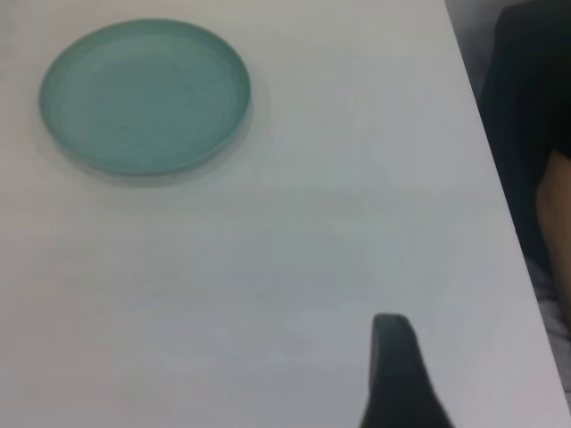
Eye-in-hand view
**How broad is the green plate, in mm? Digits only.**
205

